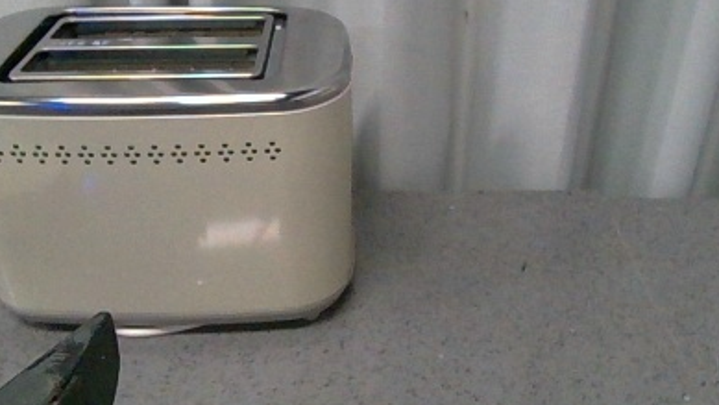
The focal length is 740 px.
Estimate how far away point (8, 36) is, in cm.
48.4
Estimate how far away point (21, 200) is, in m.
0.438
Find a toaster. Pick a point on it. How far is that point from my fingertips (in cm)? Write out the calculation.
Where the fingertips would meet: at (402, 333), depth ≈ 10.0 cm
Toaster: at (152, 158), depth ≈ 42.0 cm
Ahead = object depth - fingertip depth = 42.0 - 10.0 = 32.0 cm
Right of the fingertips ≈ -11.8 cm
Down from the fingertips ≈ -2.8 cm
Distance = √(ahead² + right² + down²) = √(32.0² + (-11.8)² + (-2.8)²) = 34.2 cm
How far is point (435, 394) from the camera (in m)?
0.454
